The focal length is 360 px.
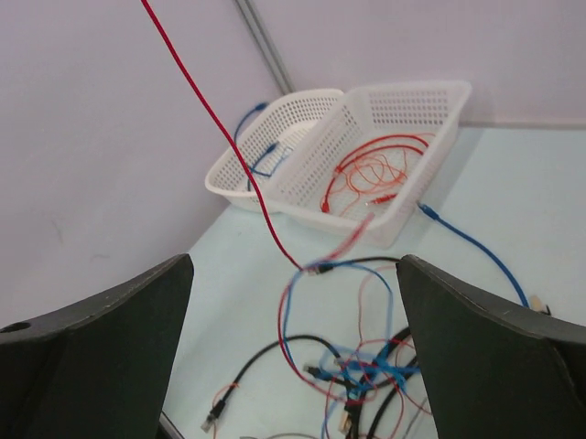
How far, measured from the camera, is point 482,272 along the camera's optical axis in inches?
18.66

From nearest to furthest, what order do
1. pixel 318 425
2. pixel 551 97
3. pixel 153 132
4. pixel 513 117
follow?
1. pixel 318 425
2. pixel 551 97
3. pixel 513 117
4. pixel 153 132

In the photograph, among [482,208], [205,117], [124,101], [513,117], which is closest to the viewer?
[482,208]

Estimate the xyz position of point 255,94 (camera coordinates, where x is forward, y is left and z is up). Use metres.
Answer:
(0.897, 0.103, 0.319)

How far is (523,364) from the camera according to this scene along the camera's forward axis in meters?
0.067

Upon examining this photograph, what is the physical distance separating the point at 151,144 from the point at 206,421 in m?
0.535

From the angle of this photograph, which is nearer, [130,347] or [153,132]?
[130,347]

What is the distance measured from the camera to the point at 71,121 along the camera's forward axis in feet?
2.071

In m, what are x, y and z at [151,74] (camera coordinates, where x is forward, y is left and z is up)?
(0.710, 0.291, 0.295)

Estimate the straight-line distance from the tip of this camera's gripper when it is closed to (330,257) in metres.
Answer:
0.461

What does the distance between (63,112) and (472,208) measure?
70.4cm

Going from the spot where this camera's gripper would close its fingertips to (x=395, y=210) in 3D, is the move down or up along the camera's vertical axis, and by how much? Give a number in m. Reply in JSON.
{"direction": "up", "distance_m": 0.031}

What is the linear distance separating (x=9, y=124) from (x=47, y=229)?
0.184 m

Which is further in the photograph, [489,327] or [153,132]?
[153,132]

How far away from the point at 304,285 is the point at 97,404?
0.518 m

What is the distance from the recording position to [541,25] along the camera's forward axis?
512 millimetres

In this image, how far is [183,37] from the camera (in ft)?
2.421

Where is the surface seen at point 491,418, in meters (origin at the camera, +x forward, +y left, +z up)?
(0.079, -0.043, -0.044)

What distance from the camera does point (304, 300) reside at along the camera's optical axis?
570 mm

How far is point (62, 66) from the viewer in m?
0.604

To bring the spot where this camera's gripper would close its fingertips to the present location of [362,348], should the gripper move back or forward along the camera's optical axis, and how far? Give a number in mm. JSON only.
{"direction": "forward", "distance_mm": 326}

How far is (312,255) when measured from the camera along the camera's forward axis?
2.055 ft

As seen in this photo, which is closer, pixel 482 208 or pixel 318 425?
pixel 318 425

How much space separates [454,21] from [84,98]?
65.0cm

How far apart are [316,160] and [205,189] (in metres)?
0.301

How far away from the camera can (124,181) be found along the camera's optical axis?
2.361 ft

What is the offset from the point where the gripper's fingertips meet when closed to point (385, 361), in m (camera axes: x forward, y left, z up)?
(0.296, -0.112, -0.158)
